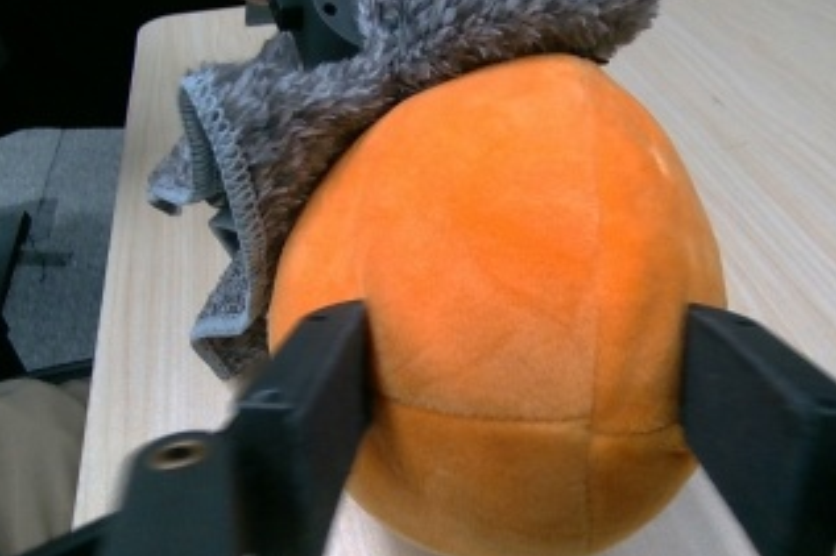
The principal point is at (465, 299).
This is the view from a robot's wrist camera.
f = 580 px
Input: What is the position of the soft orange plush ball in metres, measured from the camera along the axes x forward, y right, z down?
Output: [0.085, 0.005, -0.012]
